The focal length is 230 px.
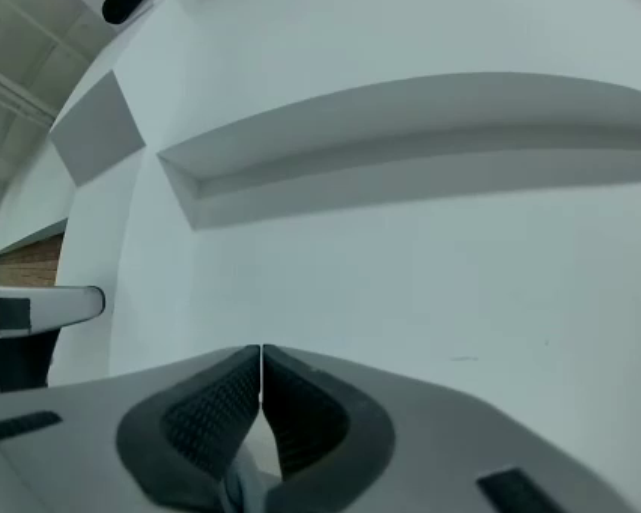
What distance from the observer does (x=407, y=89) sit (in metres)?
0.323

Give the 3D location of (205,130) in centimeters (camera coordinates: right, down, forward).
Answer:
(-21.6, -25.1, 36.5)

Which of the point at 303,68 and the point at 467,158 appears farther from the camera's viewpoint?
the point at 467,158

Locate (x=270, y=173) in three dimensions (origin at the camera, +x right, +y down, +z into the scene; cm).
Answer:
(-11.2, -19.2, 49.4)

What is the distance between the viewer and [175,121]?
39.7 centimetres

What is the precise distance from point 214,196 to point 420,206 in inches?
18.39

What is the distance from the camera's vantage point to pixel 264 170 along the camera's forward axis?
49.9 cm

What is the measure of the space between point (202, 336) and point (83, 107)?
2.120ft

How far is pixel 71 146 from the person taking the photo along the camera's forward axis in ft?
1.129

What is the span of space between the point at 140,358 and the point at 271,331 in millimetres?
269

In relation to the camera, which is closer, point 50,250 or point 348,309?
point 348,309

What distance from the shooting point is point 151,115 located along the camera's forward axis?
1.204 ft

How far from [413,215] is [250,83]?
410 mm

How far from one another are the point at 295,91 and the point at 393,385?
42.6 centimetres

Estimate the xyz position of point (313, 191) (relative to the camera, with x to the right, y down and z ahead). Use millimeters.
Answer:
(-11, -134, 464)

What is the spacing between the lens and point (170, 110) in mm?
412

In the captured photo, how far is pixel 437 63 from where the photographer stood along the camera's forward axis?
0.972 ft

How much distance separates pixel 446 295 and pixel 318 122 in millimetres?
378

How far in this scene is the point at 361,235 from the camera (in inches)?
16.90

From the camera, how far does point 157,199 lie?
39.9 cm
